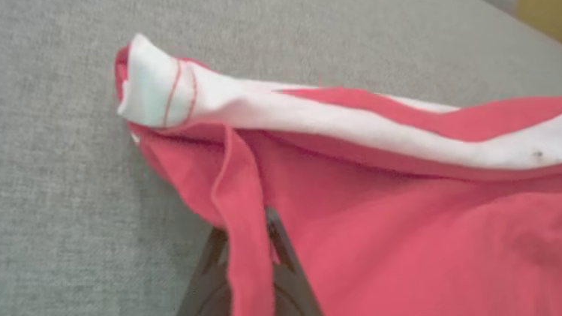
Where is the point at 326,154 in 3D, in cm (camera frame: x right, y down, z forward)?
(1.6, -0.1, 13.0)

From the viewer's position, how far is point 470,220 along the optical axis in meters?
0.150

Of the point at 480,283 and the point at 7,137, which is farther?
the point at 480,283

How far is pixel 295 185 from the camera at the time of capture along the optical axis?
124mm

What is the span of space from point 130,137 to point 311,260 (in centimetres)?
7.1

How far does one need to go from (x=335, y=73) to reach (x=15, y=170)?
0.467 feet

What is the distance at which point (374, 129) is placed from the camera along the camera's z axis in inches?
4.94

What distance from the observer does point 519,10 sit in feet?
2.257

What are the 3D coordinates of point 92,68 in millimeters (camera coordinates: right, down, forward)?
(-66, -31, 125)

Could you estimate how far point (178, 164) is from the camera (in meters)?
0.105

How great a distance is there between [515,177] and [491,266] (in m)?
0.046

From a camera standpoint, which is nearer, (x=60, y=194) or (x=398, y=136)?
(x=60, y=194)

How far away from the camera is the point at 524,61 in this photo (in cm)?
33.2

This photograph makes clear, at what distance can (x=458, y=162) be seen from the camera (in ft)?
0.493

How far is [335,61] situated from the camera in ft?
0.626

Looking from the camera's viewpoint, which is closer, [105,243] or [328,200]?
[105,243]

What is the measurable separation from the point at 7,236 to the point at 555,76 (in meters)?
0.427

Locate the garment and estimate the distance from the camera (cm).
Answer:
(442, 261), 13.4 cm
